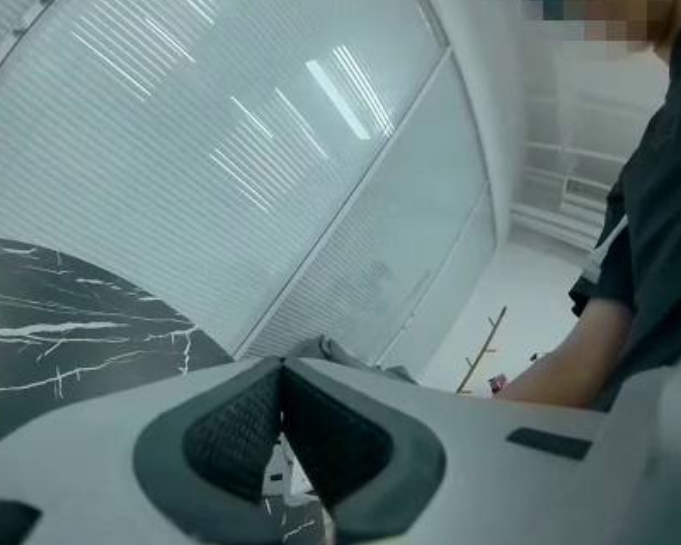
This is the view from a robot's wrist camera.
real distance the spot at <452, 74> to the spot at <383, 341> ... 1.552m
the spot at <298, 264> z distance from camera ... 0.931m
3D distance between the spot at <227, 341> and the spot at <298, 264> ... 0.380m
which farther the spot at <428, 106> or the spot at <171, 21> ... the spot at <428, 106>
